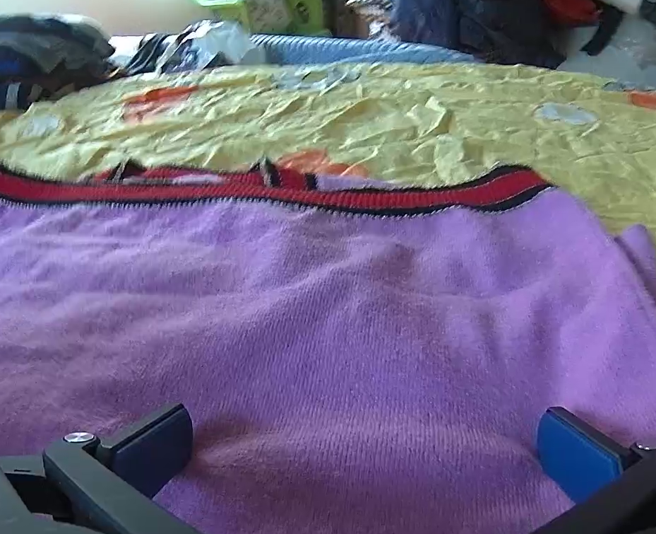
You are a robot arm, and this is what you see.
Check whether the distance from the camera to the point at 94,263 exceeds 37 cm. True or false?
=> False.
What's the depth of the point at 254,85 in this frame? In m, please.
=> 0.592 m.
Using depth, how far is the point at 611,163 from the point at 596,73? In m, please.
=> 1.220 m.
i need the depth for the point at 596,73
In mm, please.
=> 1314 mm.
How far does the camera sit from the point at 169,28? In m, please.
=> 2.221 m.
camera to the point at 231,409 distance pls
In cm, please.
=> 15.9 cm.
